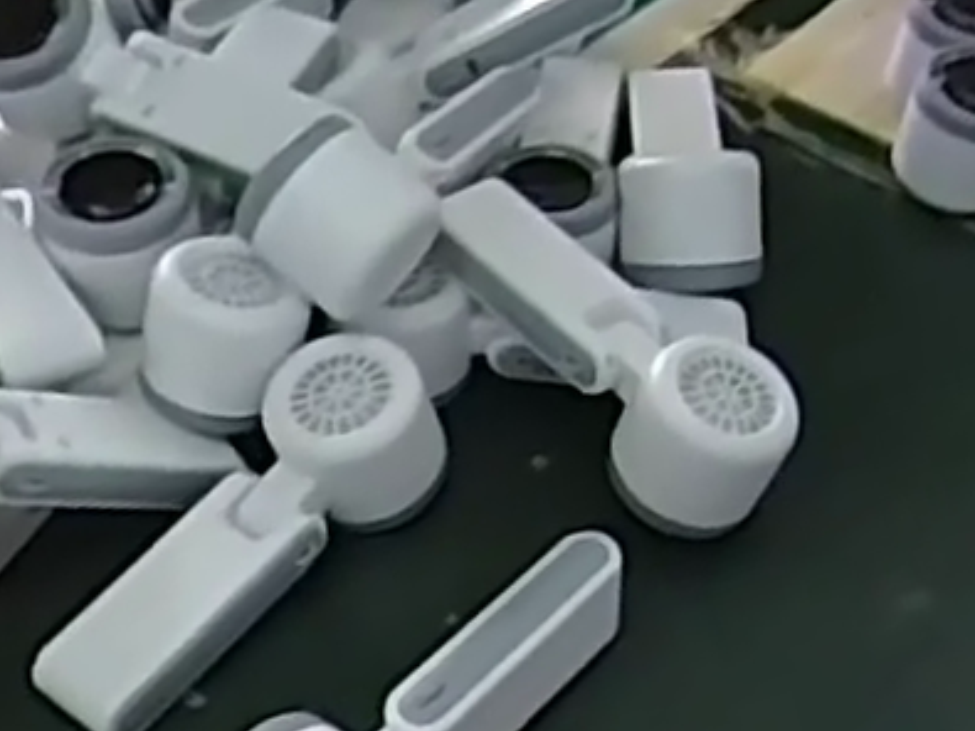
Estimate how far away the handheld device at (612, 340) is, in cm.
61.3
